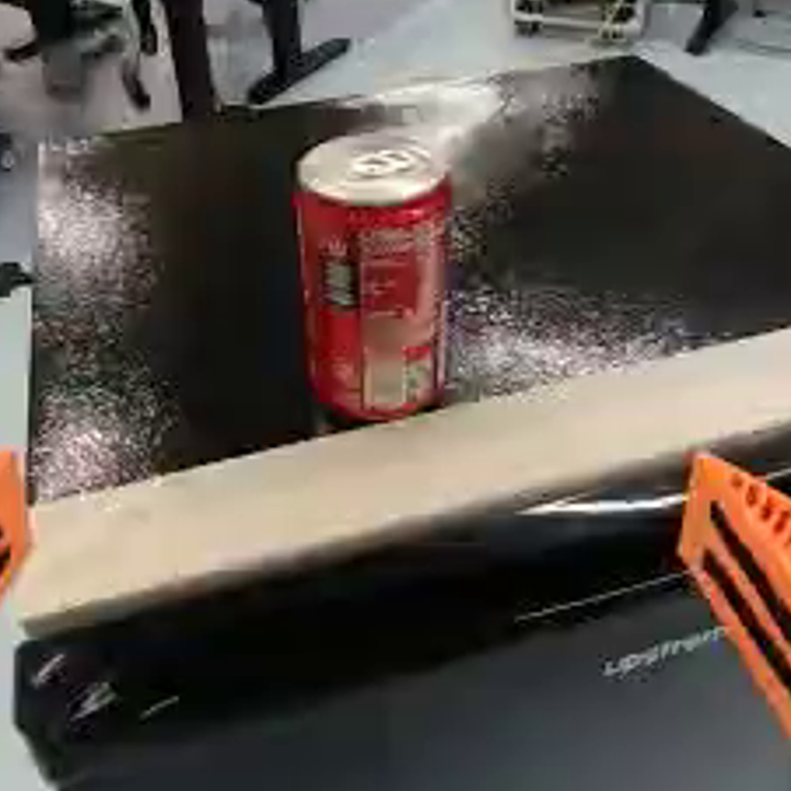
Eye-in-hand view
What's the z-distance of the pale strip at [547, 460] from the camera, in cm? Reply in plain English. The pale strip at [547, 460] lies at roughly 32.2 centimetres from the camera.
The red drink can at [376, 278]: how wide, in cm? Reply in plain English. To grasp the red drink can at [376, 278], the gripper must open about 5.3 centimetres.
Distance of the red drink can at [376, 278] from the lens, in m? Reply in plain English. The estimated depth of the red drink can at [376, 278] from the camera is 0.300 metres.
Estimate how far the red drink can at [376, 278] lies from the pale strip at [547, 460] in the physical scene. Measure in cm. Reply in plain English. Between the pale strip at [547, 460] and the red drink can at [376, 278], the distance is 9.9 centimetres.
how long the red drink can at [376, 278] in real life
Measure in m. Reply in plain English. Taking its longest dimension, the red drink can at [376, 278] measures about 0.115 metres.
